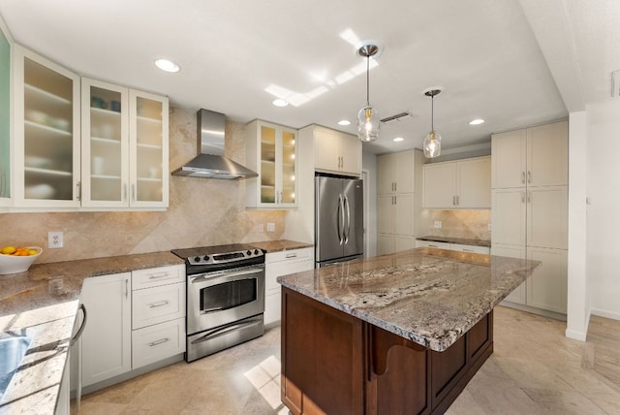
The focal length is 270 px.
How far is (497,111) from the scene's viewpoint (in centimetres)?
292

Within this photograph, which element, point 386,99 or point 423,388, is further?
point 386,99

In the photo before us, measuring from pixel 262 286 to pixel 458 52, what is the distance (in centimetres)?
266

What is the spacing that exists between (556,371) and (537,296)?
1.40 meters

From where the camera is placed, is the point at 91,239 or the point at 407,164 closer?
the point at 91,239

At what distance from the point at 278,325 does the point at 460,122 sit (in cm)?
330

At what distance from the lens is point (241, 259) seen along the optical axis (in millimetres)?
2689

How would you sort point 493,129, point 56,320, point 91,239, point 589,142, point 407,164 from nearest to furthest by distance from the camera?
point 56,320
point 91,239
point 589,142
point 493,129
point 407,164

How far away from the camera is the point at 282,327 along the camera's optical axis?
1.81 metres

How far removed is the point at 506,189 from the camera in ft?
11.8

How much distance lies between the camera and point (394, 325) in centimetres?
101

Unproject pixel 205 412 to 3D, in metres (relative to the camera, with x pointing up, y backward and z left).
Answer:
(-1.40, -1.83, 0.71)

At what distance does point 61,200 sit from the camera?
198 cm

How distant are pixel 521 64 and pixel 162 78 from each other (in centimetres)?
277

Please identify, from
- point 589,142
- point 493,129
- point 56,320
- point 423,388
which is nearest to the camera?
point 56,320

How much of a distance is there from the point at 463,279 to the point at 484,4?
1510mm

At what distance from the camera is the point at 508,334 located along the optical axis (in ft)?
9.60

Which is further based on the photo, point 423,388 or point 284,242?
point 284,242

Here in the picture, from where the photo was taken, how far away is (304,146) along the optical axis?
11.4 ft

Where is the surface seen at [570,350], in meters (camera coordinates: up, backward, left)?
(-1.38, -2.58, -2.51)

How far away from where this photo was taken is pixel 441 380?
1822 mm

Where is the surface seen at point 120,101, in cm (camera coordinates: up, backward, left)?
(91, -230, 163)

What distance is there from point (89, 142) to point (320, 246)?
8.11 feet
